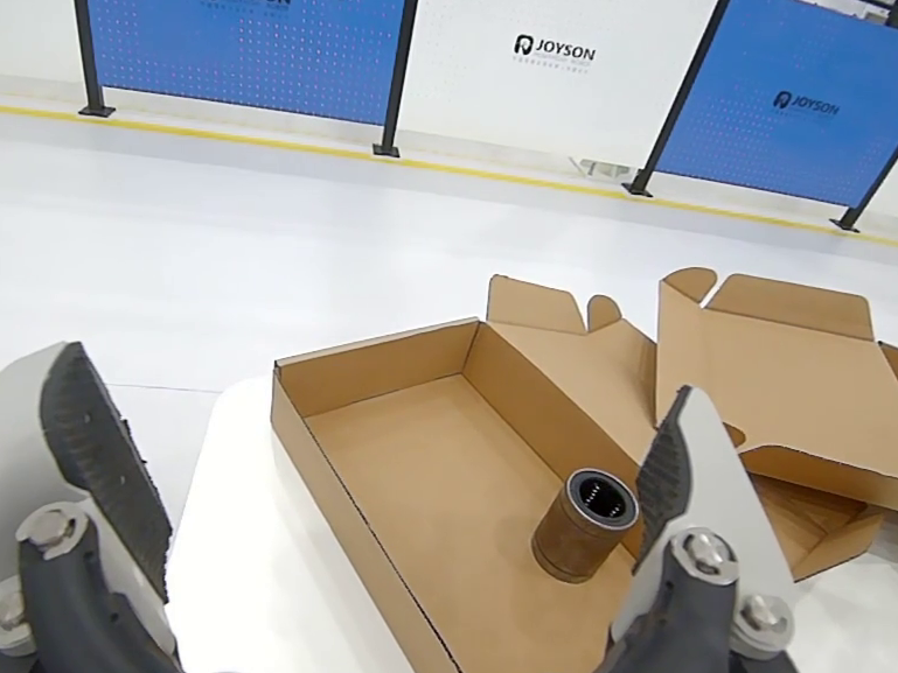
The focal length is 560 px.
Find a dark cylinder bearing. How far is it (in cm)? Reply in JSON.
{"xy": [594, 510], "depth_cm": 39.1}
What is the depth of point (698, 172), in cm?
290.5
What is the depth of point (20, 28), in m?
2.295
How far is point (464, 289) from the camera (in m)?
1.946
